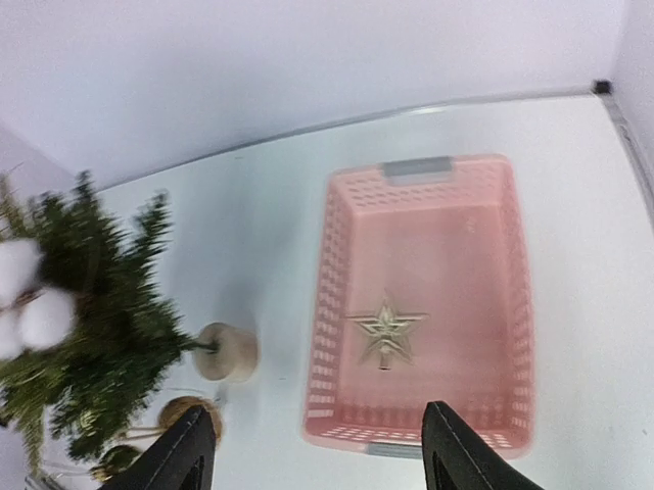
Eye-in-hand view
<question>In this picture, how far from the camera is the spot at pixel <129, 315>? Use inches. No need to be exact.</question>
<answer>9 in.</answer>
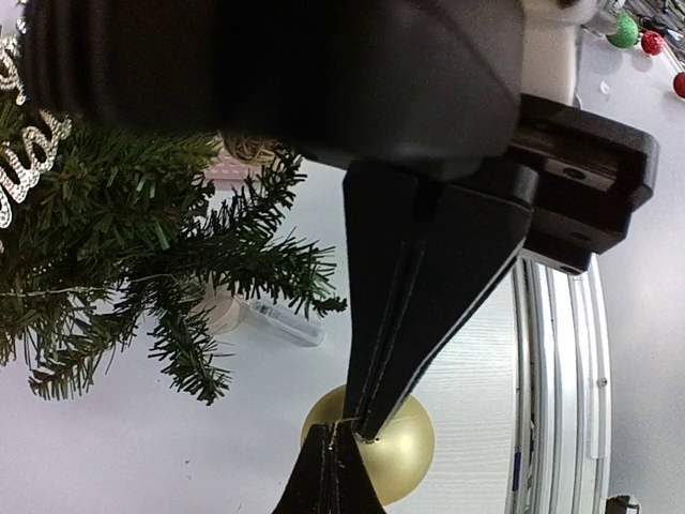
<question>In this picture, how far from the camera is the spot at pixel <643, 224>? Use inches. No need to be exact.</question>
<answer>15 in.</answer>
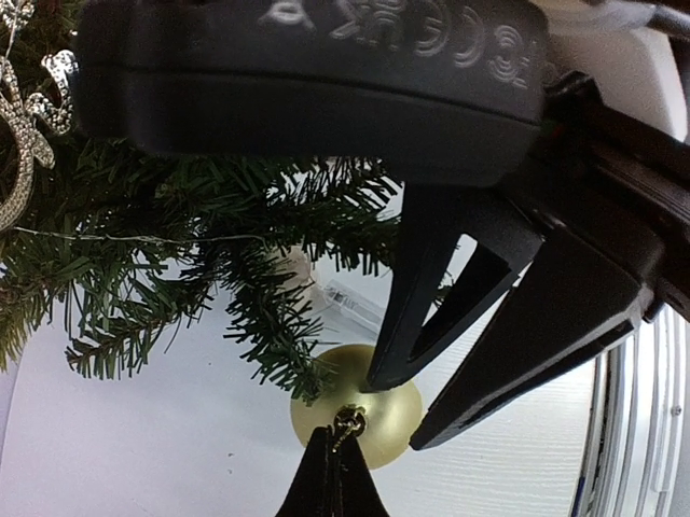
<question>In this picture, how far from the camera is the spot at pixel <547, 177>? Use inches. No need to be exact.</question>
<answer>3 in.</answer>
